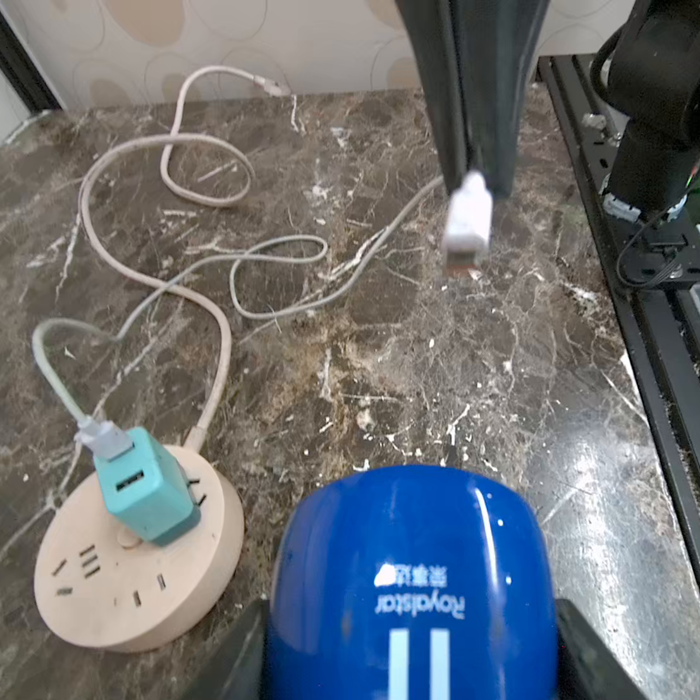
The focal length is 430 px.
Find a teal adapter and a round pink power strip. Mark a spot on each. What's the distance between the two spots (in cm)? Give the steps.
Teal adapter: pixel (142, 478), depth ≈ 20.0 cm
Round pink power strip: pixel (125, 594), depth ≈ 21.7 cm
Gap in the image plane ≈ 6.2 cm
Depth gap = 21.7 - 20.0 = 1.7 cm
Straight-line distance = sqrt(gap in the image plane^2 + depth gap^2) = sqrt(6.2^2 + 1.7^2) = 6.4 cm
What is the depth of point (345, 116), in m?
0.52
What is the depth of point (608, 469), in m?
0.27
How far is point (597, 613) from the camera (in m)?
0.23
